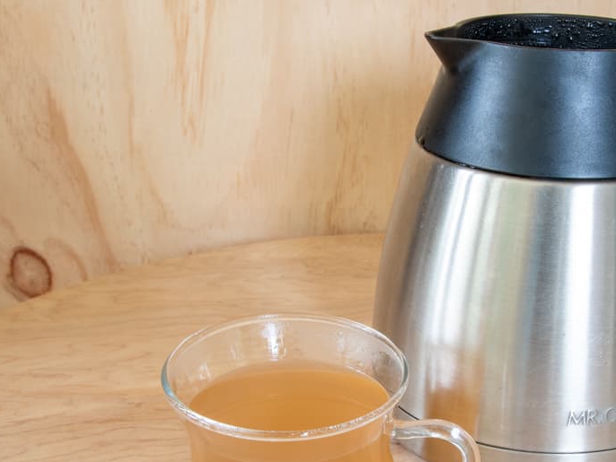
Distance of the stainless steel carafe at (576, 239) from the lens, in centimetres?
56.8 cm
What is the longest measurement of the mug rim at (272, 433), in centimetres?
8.9 cm
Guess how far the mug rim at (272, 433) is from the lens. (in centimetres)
51.2 cm
